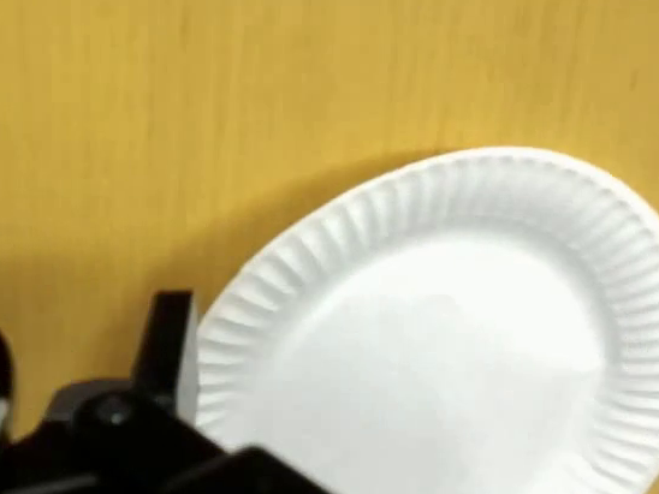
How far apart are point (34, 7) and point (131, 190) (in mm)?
71

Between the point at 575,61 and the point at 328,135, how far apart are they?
0.09 meters

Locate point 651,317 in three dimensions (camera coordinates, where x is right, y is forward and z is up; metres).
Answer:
(0.122, 0.344, -0.027)

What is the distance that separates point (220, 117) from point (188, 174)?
0.02m

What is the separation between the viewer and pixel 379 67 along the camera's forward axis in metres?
0.32

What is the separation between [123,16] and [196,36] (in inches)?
1.00

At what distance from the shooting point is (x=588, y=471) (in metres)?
0.38

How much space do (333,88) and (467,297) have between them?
0.10m

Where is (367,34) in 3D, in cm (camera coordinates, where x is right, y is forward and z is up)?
(1.3, 30.9, 7.5)

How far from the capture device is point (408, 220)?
1.031 ft

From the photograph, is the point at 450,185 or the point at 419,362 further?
the point at 419,362

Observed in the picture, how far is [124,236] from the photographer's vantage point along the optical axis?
32.1 centimetres

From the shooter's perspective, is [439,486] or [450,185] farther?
[439,486]

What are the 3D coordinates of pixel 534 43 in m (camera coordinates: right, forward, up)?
(0.074, 0.321, 0.073)

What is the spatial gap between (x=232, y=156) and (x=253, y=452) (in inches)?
8.52

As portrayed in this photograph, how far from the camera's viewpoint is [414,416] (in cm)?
36.2

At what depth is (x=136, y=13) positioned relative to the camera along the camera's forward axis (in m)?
0.29

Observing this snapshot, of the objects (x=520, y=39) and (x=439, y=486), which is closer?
(x=520, y=39)

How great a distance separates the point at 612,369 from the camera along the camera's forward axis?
0.36m

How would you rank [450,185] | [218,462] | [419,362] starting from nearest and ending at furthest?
[218,462]
[450,185]
[419,362]

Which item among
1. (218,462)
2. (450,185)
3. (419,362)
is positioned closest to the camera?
(218,462)

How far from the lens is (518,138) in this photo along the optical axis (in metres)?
0.33

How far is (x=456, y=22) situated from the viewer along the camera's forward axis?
0.31 m
